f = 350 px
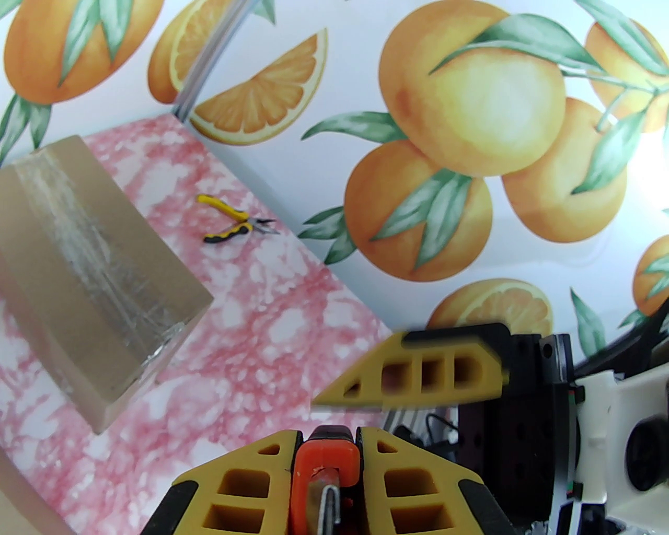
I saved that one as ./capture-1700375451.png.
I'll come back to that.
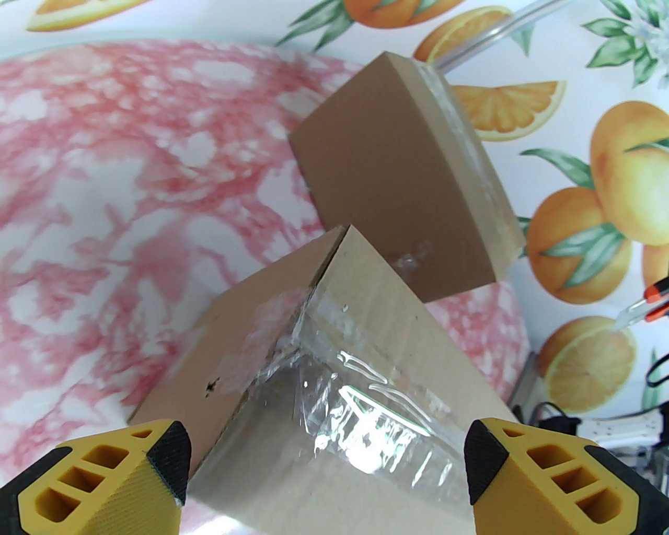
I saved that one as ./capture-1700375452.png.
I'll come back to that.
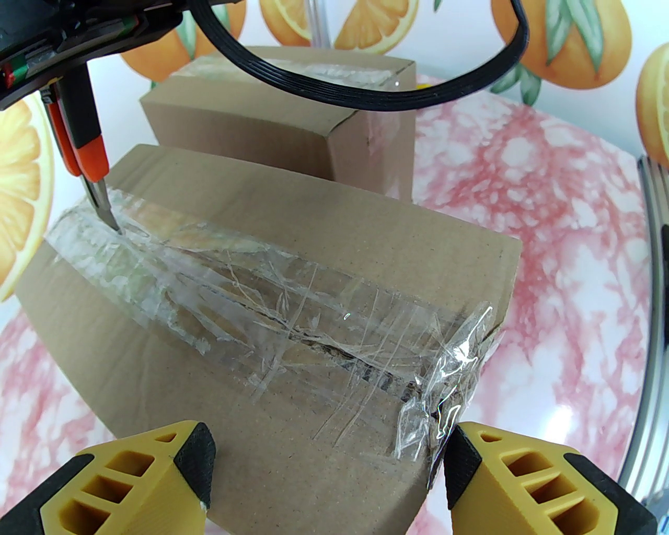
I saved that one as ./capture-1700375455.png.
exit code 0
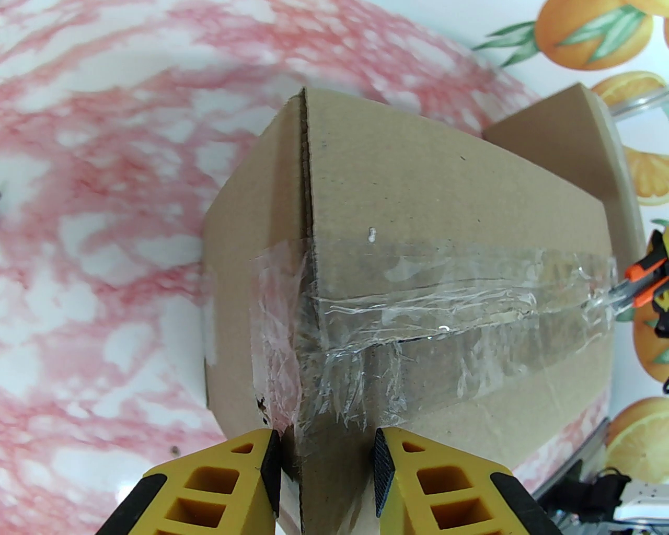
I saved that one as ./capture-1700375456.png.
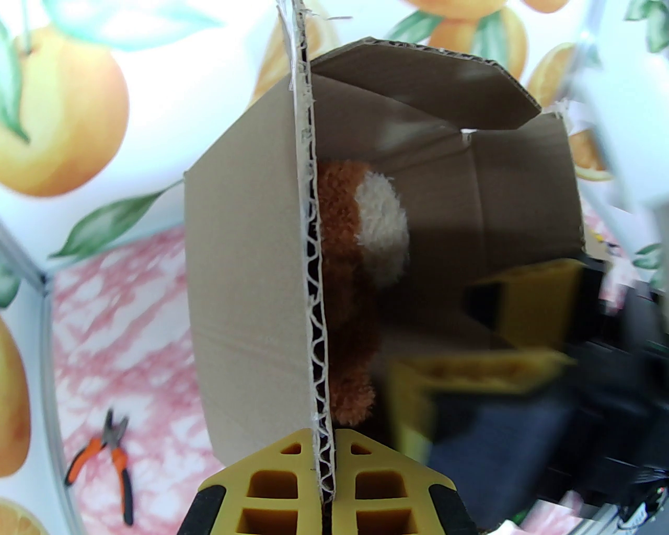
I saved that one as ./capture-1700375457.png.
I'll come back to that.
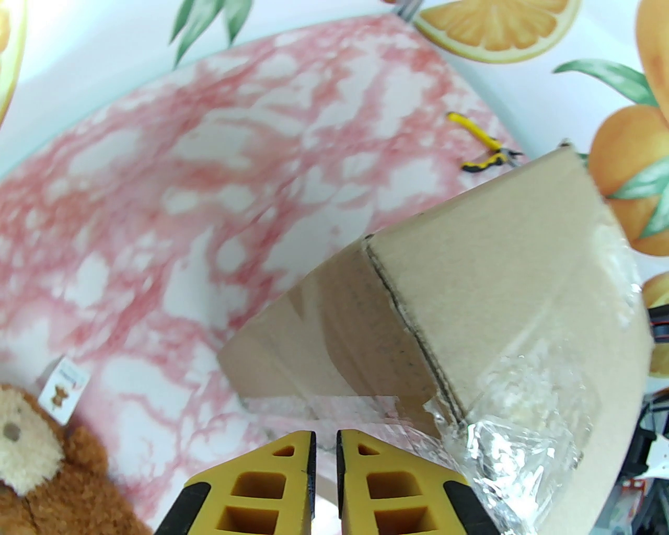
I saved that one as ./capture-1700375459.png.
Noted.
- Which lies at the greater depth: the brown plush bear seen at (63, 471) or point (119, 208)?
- point (119, 208)
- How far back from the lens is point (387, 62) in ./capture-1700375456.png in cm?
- approx. 34.0 centimetres
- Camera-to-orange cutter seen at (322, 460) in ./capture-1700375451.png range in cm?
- approx. 6.0 centimetres
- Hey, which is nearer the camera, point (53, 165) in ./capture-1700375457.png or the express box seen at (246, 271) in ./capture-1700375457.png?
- the express box seen at (246, 271) in ./capture-1700375457.png
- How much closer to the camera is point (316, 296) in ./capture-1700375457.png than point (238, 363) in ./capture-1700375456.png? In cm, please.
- 6.4 centimetres
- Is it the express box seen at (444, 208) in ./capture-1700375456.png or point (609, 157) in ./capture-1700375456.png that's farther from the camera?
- point (609, 157) in ./capture-1700375456.png
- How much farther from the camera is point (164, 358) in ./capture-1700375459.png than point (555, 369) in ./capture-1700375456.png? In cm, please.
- 12.5 centimetres
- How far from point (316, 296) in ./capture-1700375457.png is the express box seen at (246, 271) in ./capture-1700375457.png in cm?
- approx. 7.0 centimetres
